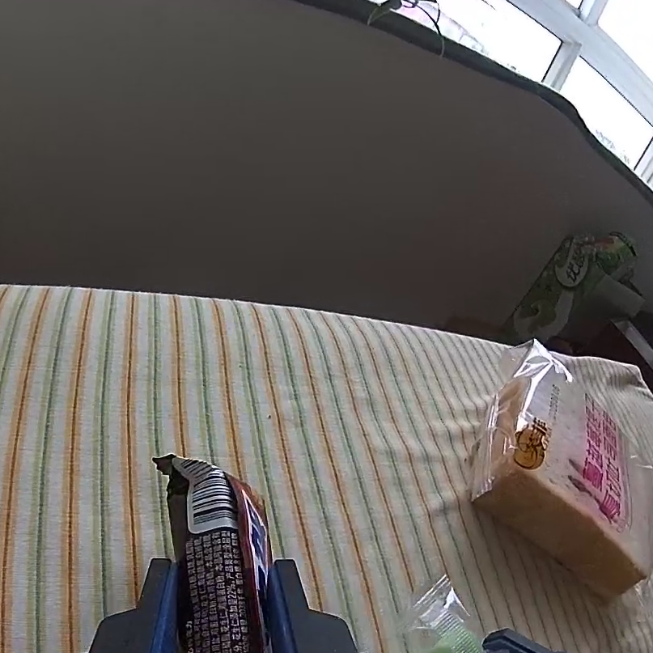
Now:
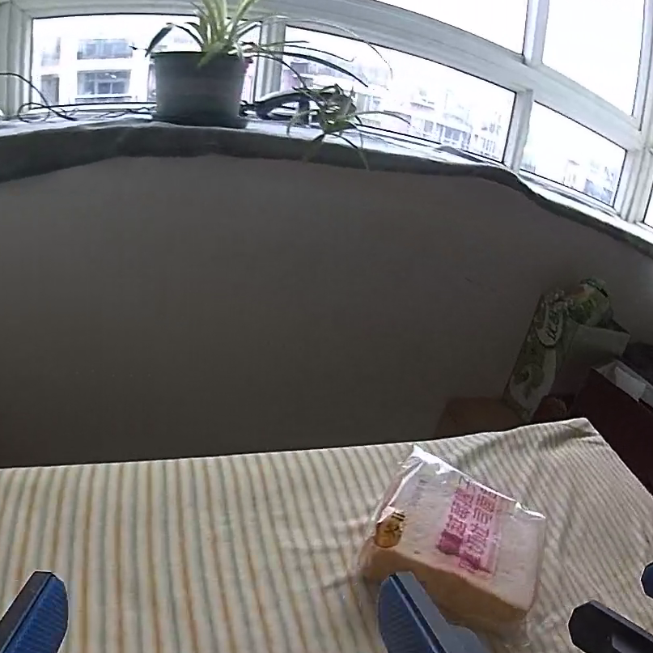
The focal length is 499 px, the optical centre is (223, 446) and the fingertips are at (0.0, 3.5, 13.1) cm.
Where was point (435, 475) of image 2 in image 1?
[566, 383]
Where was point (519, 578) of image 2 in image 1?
[639, 535]
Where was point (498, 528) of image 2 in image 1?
[623, 469]
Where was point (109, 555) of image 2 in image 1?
[114, 426]
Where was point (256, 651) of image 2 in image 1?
[353, 608]
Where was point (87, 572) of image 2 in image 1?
[77, 451]
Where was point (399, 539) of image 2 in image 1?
[541, 460]
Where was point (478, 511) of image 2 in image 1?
[607, 443]
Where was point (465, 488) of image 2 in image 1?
[592, 409]
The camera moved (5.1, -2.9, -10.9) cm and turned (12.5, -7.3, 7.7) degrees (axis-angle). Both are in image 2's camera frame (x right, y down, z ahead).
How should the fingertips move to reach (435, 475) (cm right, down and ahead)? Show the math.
Match in image 1: (566, 383)
Lens distortion: too large to triangulate
Depth by eye ≈ 28.2 cm
Right of the camera ≈ 12.8 cm
Down from the camera ≈ 1.7 cm
Offset = (right, down, depth) - fingertips = (12.8, 1.7, 28.2) - (0.0, 3.5, 13.1) = (12.8, -1.8, 15.1) cm
Between the fingers? no
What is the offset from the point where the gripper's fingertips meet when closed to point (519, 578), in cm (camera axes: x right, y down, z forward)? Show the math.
Match in image 1: (639, 535)
Lens distortion: too large to triangulate
Depth by eye ≈ 24.0 cm
Right of the camera ≈ 16.8 cm
Down from the camera ≈ 7.5 cm
Offset = (right, down, depth) - fingertips = (16.8, 7.5, 24.0) - (0.0, 3.5, 13.1) = (16.8, 4.0, 10.9) cm
Between the fingers? no
